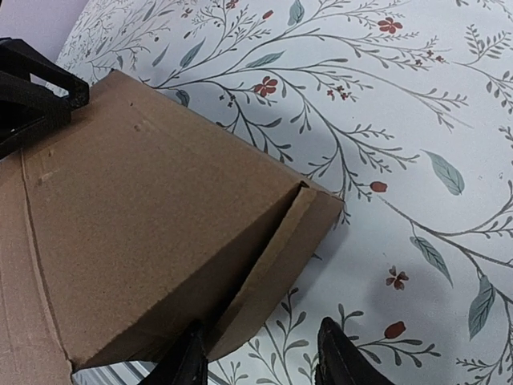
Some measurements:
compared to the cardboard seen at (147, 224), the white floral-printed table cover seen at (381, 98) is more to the right in this shot.
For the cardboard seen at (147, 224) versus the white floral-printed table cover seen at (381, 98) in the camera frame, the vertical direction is down.
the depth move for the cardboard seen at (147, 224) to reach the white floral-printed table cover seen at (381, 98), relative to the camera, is farther
